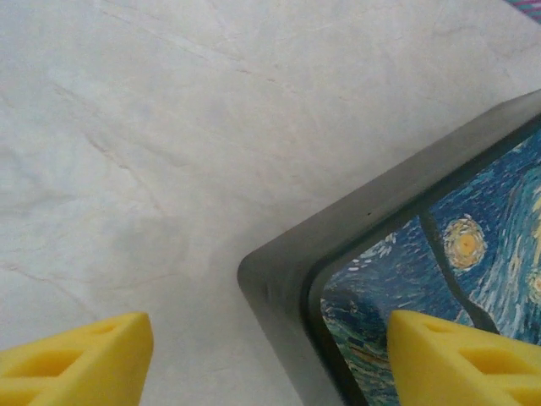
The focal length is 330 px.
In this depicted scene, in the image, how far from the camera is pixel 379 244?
0.299ft

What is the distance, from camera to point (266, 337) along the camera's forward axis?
165 millimetres

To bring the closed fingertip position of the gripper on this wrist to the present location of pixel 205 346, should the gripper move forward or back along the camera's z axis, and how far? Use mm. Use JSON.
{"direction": "forward", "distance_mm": 66}

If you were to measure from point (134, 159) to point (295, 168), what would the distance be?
8.3cm

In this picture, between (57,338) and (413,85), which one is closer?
(57,338)

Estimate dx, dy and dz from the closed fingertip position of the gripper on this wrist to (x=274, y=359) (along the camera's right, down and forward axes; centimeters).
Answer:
(0.4, 4.4, 7.5)

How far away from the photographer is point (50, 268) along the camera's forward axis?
14.2 cm

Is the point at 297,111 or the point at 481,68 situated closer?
the point at 297,111

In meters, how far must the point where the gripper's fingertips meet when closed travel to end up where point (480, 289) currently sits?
0.068

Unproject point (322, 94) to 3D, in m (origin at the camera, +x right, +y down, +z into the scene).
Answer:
(0.033, -0.064, 0.193)

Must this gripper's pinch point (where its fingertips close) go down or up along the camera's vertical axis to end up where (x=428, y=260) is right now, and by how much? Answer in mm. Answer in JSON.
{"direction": "up", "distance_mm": 19}

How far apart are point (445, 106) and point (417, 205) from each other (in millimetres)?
164

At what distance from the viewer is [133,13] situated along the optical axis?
16.4 cm

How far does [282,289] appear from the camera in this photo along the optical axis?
0.096 metres

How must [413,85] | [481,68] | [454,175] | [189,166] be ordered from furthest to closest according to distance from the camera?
[481,68], [413,85], [189,166], [454,175]

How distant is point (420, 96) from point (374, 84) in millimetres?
36

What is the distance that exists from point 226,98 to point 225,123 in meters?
0.013

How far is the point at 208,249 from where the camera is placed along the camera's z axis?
0.537 ft

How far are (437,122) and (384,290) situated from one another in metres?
0.171

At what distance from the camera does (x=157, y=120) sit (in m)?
0.163

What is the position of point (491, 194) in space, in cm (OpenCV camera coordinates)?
(7.0, -0.3, 10.2)

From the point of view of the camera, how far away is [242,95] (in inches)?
7.00

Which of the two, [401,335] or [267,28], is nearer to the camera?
[401,335]

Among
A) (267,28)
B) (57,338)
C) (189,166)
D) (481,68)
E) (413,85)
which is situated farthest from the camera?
(481,68)

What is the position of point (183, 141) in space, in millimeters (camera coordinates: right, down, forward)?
(-41, -31, 165)

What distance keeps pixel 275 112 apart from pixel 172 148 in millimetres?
59

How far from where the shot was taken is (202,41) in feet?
0.571
